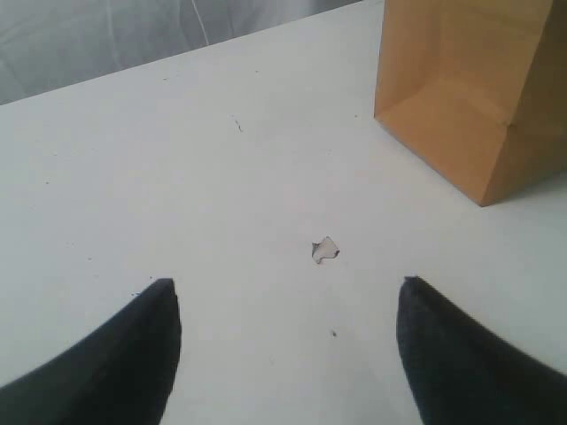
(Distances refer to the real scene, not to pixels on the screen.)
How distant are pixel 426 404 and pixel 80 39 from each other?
76.2cm

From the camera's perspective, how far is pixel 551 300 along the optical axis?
0.871ft

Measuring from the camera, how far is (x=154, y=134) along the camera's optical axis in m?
0.505

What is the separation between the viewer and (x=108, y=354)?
8.0 cm

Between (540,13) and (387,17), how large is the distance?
0.140m

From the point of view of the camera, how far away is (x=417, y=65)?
334 millimetres

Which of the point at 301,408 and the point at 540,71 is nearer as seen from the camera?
the point at 301,408

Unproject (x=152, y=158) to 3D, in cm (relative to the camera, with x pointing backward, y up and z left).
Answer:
(-46.7, 3.7, 13.8)

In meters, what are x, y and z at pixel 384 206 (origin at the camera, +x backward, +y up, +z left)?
(-0.350, -0.011, -0.082)

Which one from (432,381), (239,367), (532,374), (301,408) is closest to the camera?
(532,374)

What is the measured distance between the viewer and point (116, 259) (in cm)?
35.7

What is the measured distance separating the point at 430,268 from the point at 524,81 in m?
0.131

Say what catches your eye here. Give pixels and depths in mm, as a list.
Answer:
- small pale chip (325, 251): 325 mm

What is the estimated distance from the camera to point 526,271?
284mm

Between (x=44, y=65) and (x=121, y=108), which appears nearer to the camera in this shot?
(x=121, y=108)

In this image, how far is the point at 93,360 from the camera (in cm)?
7.8

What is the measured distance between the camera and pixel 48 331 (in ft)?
1.026

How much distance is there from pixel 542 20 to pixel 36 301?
1.257 feet
